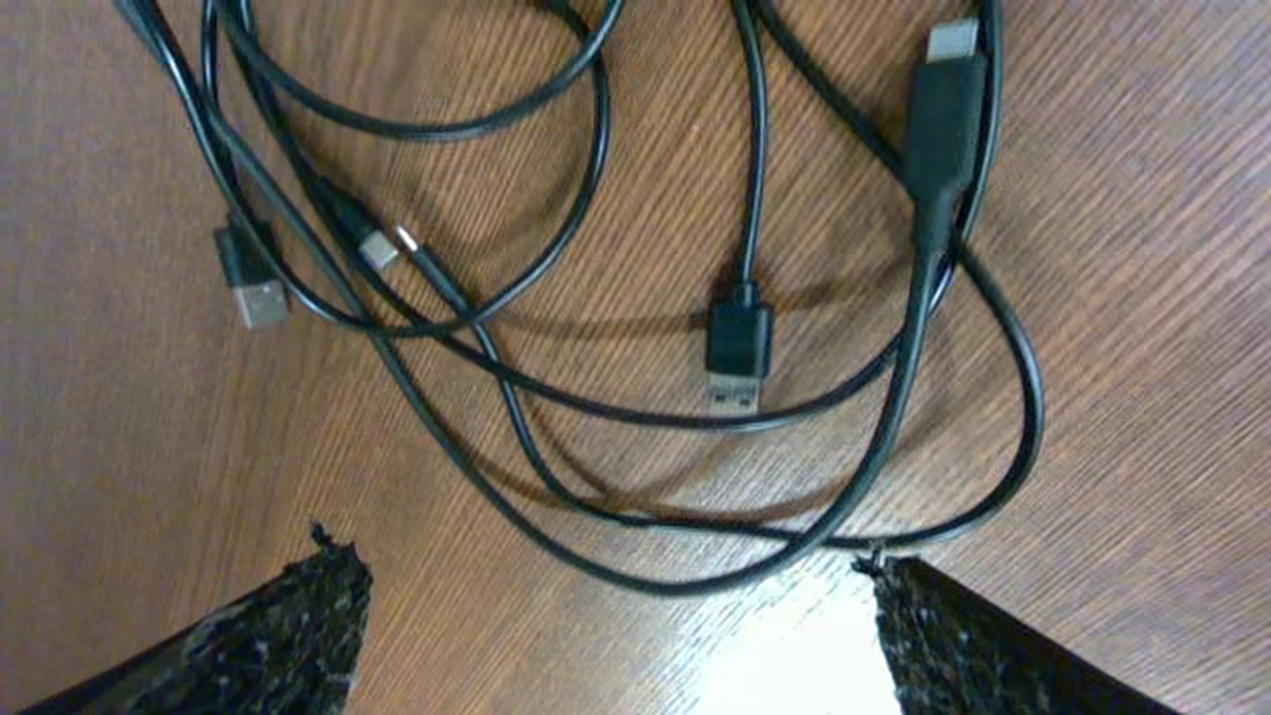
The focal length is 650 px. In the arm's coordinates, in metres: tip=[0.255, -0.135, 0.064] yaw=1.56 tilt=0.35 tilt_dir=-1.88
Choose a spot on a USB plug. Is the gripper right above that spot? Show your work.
USB plug: pixel (739, 362)
Spot straight below the gripper: (723, 410)
Gap right in the picture ≈ 0.004 m
Gap up in the picture ≈ 0.014 m
Picture right, in the arm's axes = (cos(yaw), sin(yaw)) = (cos(1.56), sin(1.56)) = (0.011, 1.000)
Picture up, in the arm's axes = (-sin(yaw), cos(yaw)) = (-1.000, 0.011)
Move = gap right × picture right + gap up × picture up = 0.004 × (0.011, 1.000) + 0.014 × (-1.000, 0.011) = (-0.014, 0.004) m
New position = tip + move = (0.255, -0.135) + (-0.014, 0.004) = (0.241, -0.131) m
Length of the move = √((-0.014)² + 0.004²) = 0.015 m
Lined up (within 0.02 m)? 0.015 < 0.02, so yes
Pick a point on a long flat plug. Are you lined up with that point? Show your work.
Long flat plug: pixel (950, 110)
Spot straight below the gripper: (723, 410)
Gap right in the picture ≈ 0.039 m
Gap up in the picture ≈ 0.067 m
Picture right, in the arm's axes = (cos(yaw), sin(yaw)) = (cos(1.56), sin(1.56)) = (0.011, 1.000)
Picture up, in the arm's axes = (-sin(yaw), cos(yaw)) = (-1.000, 0.011)
Move = gap right × picture right + gap up × picture up = 0.039 × (0.011, 1.000) + 0.067 × (-1.000, 0.011) = (-0.067, 0.040) m
New position = tip + move = (0.255, -0.135) + (-0.067, 0.040) = (0.188, -0.095) m
Length of the move = √((-0.067)² + 0.040²) = 0.078 m
Lined up (within 0.02 m)? 0.078 ≥ 0.02, so no
